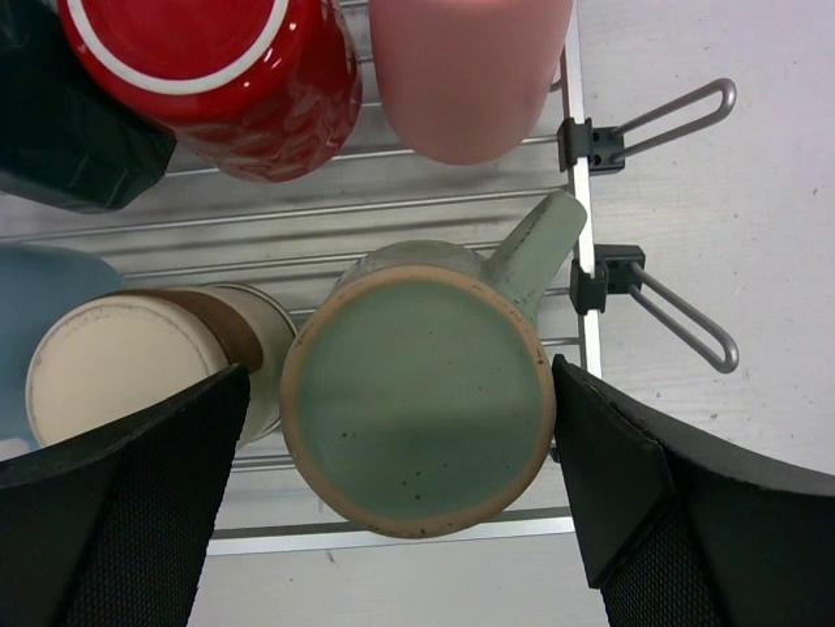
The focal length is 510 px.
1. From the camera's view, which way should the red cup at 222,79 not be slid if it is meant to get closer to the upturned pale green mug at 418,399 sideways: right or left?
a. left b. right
a. left
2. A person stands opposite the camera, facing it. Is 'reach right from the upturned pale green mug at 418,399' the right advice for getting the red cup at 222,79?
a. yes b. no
a. yes
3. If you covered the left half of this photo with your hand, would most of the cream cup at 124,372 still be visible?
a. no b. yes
a. no
